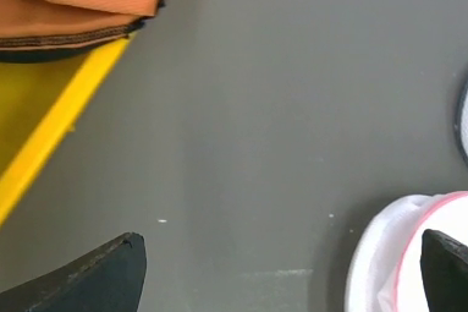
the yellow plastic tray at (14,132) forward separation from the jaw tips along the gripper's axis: 12.8cm
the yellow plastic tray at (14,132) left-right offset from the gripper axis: 16.4cm left
